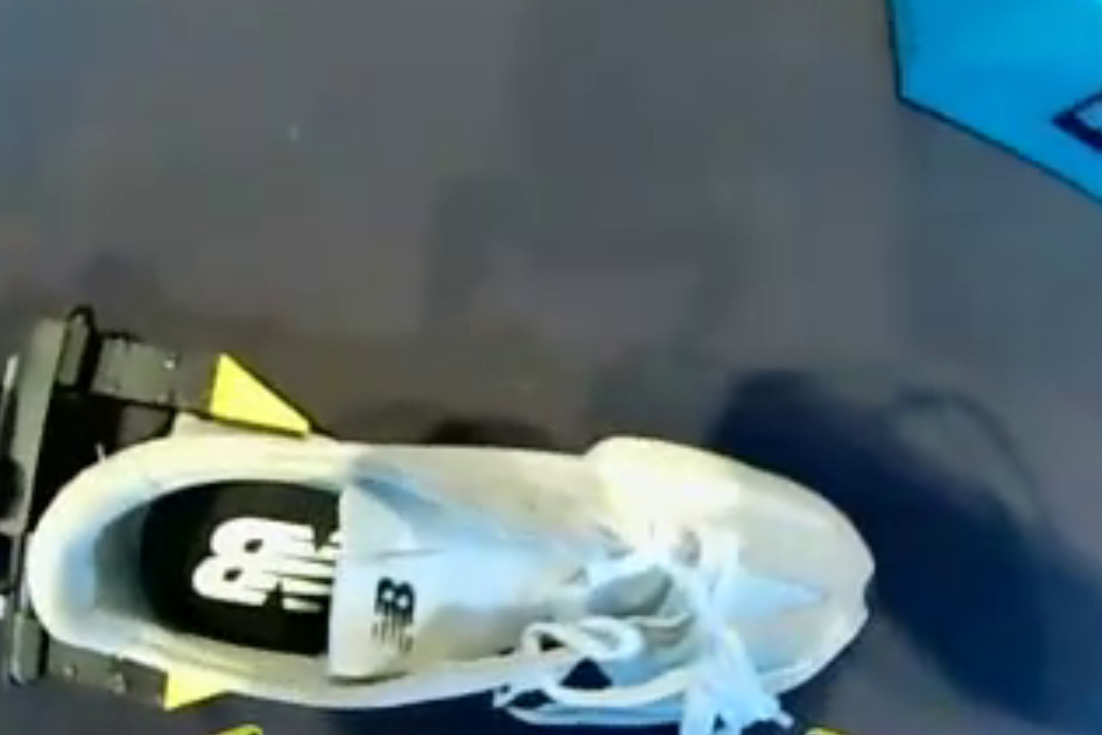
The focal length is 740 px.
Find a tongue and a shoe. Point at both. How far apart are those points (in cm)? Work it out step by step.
Tongue: pixel (435, 586), depth ≈ 19.4 cm
Shoe: pixel (638, 579), depth ≈ 21.0 cm
Gap across the image ≈ 5.6 cm
Depth gap = 21.0 - 19.4 = 1.6 cm
Total distance = √(gap across the image² + depth gap²) = √(5.6² + 1.6²) = 5.8 cm
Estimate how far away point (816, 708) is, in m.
0.315
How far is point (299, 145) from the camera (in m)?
0.278
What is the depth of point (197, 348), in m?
0.272
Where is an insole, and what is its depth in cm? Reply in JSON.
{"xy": [232, 558], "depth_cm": 23.2}
